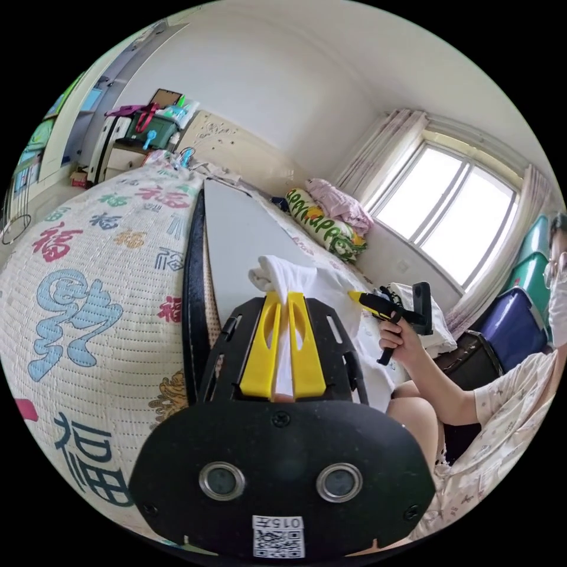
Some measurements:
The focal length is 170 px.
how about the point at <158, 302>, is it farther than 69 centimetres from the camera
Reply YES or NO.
NO

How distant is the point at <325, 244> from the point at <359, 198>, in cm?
144.4

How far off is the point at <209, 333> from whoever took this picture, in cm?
34.4

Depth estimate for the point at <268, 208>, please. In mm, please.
2054

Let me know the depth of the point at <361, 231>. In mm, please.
2450

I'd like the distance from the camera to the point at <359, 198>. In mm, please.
2675

